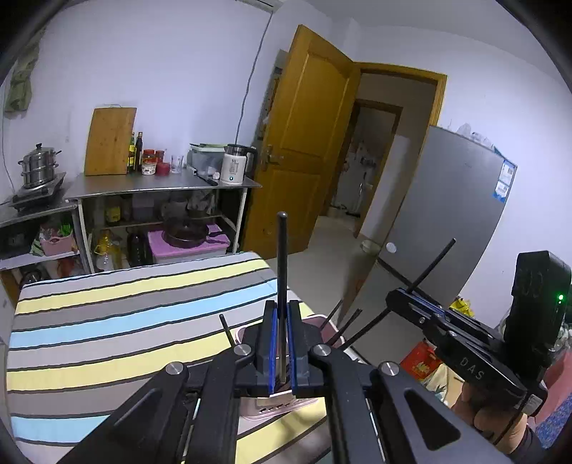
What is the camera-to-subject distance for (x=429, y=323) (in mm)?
130

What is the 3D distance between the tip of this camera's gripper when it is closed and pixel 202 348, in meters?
0.320

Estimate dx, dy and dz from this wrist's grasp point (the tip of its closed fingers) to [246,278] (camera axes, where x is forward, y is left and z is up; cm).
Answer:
(45.6, 10.0, -4.6)

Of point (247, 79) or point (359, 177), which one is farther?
point (359, 177)

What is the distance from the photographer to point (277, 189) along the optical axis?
1.621 metres

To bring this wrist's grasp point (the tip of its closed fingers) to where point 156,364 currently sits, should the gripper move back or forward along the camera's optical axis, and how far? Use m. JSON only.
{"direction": "forward", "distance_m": 0.172}

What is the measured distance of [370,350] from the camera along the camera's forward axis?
1236mm

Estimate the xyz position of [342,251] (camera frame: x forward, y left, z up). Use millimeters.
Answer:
(2571, -707, -22)

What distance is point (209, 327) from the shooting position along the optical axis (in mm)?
417

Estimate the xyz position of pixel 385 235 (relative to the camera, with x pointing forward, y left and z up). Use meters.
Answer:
(2.786, -1.398, 0.186)

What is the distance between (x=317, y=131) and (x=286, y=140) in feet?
1.017

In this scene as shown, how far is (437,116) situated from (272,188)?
1355mm

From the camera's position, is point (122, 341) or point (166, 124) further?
point (166, 124)

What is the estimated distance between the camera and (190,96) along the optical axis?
1.129 meters

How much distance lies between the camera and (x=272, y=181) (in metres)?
1.547

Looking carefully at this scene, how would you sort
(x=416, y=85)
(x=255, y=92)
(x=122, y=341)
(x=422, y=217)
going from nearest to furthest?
(x=122, y=341) < (x=422, y=217) < (x=255, y=92) < (x=416, y=85)

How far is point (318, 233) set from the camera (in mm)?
2834

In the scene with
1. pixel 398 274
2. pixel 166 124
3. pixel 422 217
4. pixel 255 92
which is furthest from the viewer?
pixel 255 92

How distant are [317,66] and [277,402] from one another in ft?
5.933

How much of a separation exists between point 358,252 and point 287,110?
1.944 m

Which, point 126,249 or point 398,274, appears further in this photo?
point 126,249

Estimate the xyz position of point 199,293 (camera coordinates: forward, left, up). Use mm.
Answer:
(492, 200, -105)

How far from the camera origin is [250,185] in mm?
1310

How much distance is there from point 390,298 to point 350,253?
2524 mm

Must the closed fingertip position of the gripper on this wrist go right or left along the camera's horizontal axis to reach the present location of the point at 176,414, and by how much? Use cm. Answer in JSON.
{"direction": "left", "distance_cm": 3.2}

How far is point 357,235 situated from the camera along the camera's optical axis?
310.6 centimetres

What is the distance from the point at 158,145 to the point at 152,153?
76 mm
